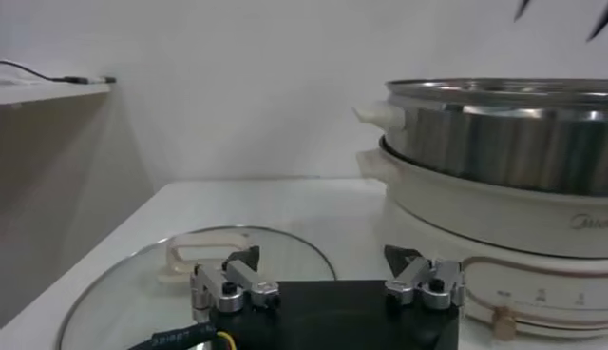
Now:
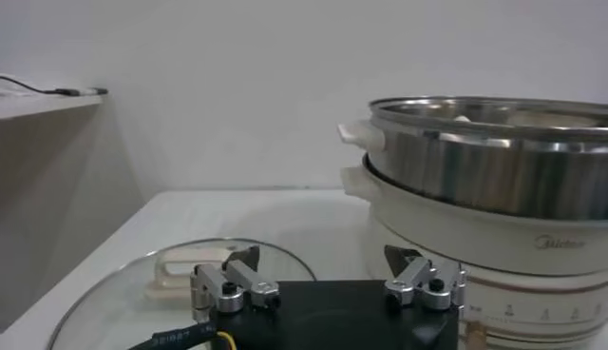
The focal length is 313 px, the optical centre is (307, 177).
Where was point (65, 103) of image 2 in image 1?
[73, 90]
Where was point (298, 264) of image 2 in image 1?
[313, 252]
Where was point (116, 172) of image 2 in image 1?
[125, 162]
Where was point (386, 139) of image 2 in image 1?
[406, 117]
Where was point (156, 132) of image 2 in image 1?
[165, 121]
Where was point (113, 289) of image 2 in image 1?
[124, 276]
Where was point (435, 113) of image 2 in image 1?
[453, 95]
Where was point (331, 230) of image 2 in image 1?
[344, 218]
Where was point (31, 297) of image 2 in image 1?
[44, 288]
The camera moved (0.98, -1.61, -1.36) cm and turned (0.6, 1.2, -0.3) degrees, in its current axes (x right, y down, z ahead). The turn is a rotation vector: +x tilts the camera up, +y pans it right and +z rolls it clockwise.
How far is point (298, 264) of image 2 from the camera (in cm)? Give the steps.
In image 1: (313, 252)
Lens distortion: small
Without the rotation = (313, 252) rotated by (-0.6, -1.2, 0.3) degrees = (306, 255)
Parallax in y = 255 − 264 = -9 px, too small to triangulate
Estimated depth ≈ 43.4 cm
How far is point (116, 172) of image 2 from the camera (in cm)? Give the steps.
In image 1: (125, 162)
Lens distortion: small
Without the rotation = (125, 162) rotated by (-0.6, -1.2, 0.3) degrees = (116, 164)
Parallax in y = 164 − 172 = -8 px, too small to triangulate
Estimated depth ≈ 68.0 cm
